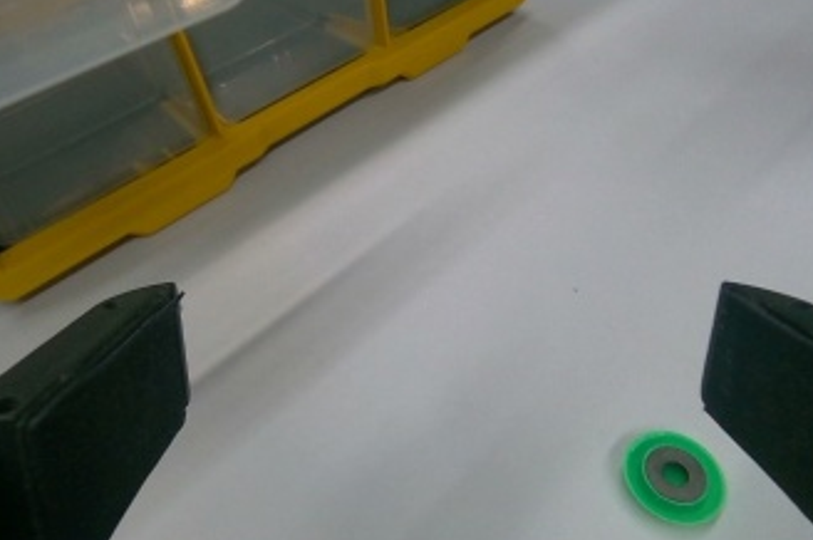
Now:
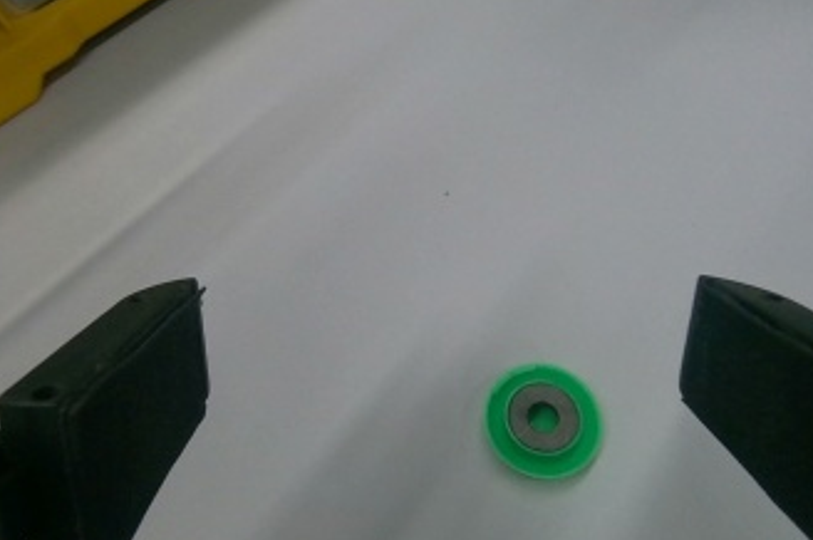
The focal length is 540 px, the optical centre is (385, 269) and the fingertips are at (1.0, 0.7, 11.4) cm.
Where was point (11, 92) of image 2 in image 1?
[213, 182]
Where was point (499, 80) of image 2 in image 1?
[616, 197]
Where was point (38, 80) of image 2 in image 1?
[233, 174]
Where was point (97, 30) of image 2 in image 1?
[280, 138]
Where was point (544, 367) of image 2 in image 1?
[672, 435]
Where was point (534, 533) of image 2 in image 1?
out of view
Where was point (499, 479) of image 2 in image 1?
[638, 523]
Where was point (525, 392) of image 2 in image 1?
[658, 452]
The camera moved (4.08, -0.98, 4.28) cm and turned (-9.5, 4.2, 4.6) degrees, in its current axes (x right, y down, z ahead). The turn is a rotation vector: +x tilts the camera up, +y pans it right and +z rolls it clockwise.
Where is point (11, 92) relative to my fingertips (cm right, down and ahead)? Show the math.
Match in image 1: (213, 182)
Lens distortion: small
Without the rotation = (213, 182) rotated by (9.5, -4.2, -4.6) degrees = (150, 100)
Shift in x = 150 - 11 = 139 px
Pixels from centre = 150 - 385 = -235 px
Depth = (focal length * move right - pixels from centre * move ahead) / shift = (540 * 4.08 - (-235) * 4.28) / 139 = (2203.2 - (-1005.8)) / 139 = 3209 / 139 = 23.1 cm
Right of the camera ~ -16.2 cm
Down from the camera ~ -7.7 cm
From the fingertips = (right, down, depth) - fingertips = (-16.2, -7.7, 23.1) - (1.0, 0.7, 11.4) = (-17.2, -8.4, 11.7) cm
If I closed now, would that point be between the fingertips? no
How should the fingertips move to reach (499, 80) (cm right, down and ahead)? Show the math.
Match in image 1: (616, 197)
Lens distortion: small
Without the rotation = (616, 197) rotated by (9.5, -4.2, -4.6) degrees = (568, 89)
Shift in x = 568 - 499 = 69 px
Pixels from centre = 568 - 385 = 183 px
Depth = (focal length * move right - pixels from centre * move ahead) / shift = (540 * 4.08 - 183 * 4.28) / 69 = (2203.2 - 783.24) / 69 = 1419.96 / 69 = 20.6 cm
Right of the camera = (x - centre x) * depth / focal length = (499 - 385) * 20.6 / 540 = 4.3 cm
Down from the camera = (y - centre y) * depth / focal length = (80 - 269) * 20.6 / 540 = -7.2 cm
From the fingertips = (right, down, depth) - fingertips = (4.3, -7.2, 20.6) - (1.0, 0.7, 11.4) = (3.3, -7.9, 9.2) cm
If I closed now, would that point be between the fingertips? no
